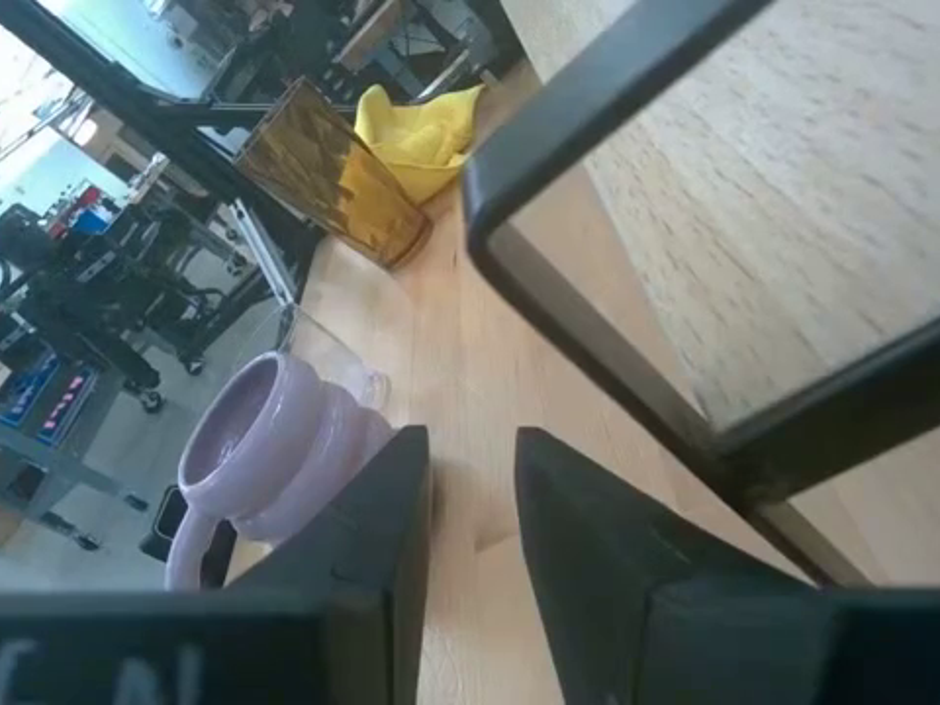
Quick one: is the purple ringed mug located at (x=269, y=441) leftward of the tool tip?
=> Yes.
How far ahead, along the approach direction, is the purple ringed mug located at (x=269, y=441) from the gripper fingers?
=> 15.2 cm.
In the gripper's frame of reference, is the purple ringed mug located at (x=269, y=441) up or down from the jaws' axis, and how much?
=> Down: 7.8 cm.
